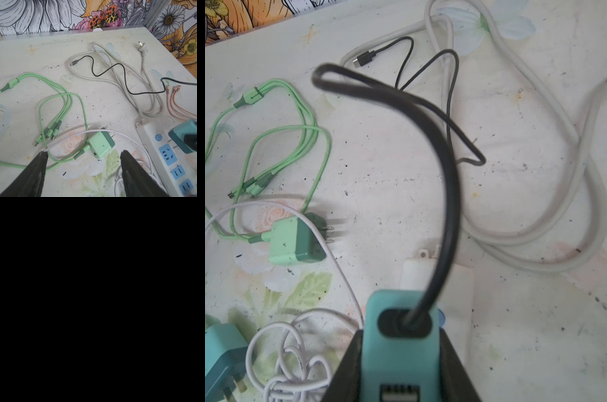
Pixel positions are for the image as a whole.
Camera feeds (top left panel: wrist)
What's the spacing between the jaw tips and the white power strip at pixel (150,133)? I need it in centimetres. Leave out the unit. 22.6
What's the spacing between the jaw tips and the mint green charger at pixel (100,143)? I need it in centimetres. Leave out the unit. 13.7
